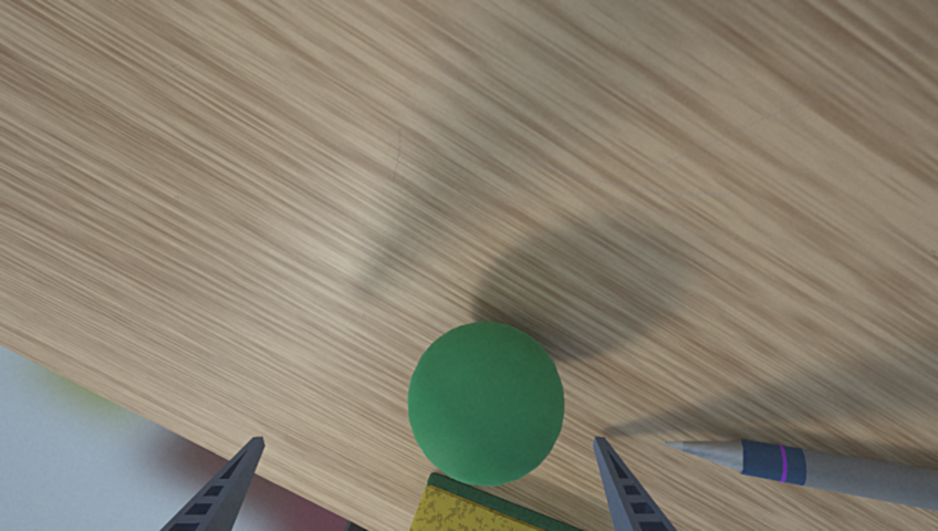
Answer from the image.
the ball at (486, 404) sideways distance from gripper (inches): 0.6 to the right
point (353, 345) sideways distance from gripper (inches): 1.1 to the left
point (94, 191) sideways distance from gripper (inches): 4.3 to the left
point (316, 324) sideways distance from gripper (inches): 1.6 to the left
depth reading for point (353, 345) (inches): 6.3
